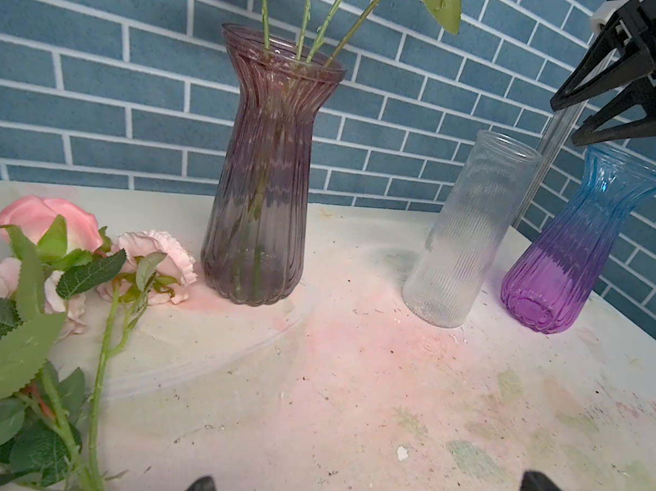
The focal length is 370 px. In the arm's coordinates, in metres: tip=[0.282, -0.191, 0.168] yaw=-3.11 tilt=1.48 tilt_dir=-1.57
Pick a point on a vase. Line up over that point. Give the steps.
Vase: at (255, 233)
Spot straight below the gripper: below the image
Offset right in the image ≈ -0.080 m
Offset up in the image ≈ 0.249 m
Image right, in the arm's axes = (cos(yaw), sin(yaw)) = (cos(-3.11), sin(-3.11)) = (-1.000, -0.032)
Image up, in the arm's axes = (-sin(yaw), cos(yaw)) = (0.032, -1.000)
Move = offset right · image right + offset up · image up = -0.080 · (-1.000, -0.032) + 0.249 · (0.032, -1.000) = (0.088, -0.246) m
New position = tip + move = (0.282, -0.191) + (0.088, -0.246) = (0.370, -0.437) m
Length of the move = √(0.088² + (-0.246)²) = 0.261 m
Lined up to begin with (within 0.02 m)? 0.261 ≥ 0.02, so no
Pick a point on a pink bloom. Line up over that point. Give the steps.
Pink bloom: at (31, 212)
Spot straight below the gripper: below the image
Offset right in the image ≈ -0.232 m
Offset up in the image ≈ 0.199 m
Image right, in the arm's axes = (cos(yaw), sin(yaw)) = (cos(-3.11), sin(-3.11)) = (-1.000, -0.032)
Image up, in the arm's axes = (-sin(yaw), cos(yaw)) = (0.032, -1.000)
Move = offset right · image right + offset up · image up = -0.232 · (-1.000, -0.032) + 0.199 · (0.032, -1.000) = (0.238, -0.192) m
New position = tip + move = (0.282, -0.191) + (0.238, -0.192) = (0.520, -0.383) m
Length of the move = √(0.238² + (-0.192)²) = 0.306 m
Lined up to begin with (within 0.02 m)? 0.306 ≥ 0.02, so no
